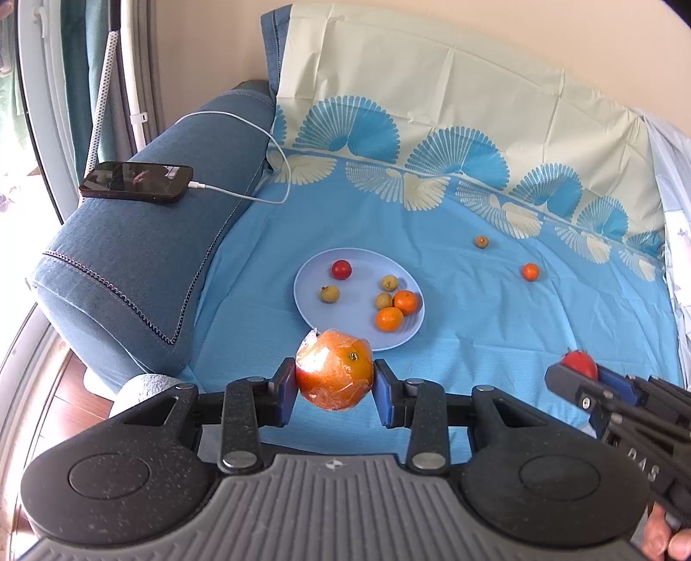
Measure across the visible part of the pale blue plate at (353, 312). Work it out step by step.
Real size ≈ 19.8 cm
Edges: (296, 275), (423, 318)
Apparent size = sqrt((423 - 296)^2 + (318 - 275)^2) = 134 px
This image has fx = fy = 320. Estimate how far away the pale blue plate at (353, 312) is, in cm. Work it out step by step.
Depth = focal length * real size / apparent size = 320 * 19.8 / 134 = 47.3 cm
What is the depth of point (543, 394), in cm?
40.7
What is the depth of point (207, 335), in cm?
40.9
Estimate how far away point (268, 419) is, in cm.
9.9
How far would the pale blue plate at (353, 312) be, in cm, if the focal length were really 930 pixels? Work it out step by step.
Depth = focal length * real size / apparent size = 930 * 19.8 / 134 = 137.4 cm
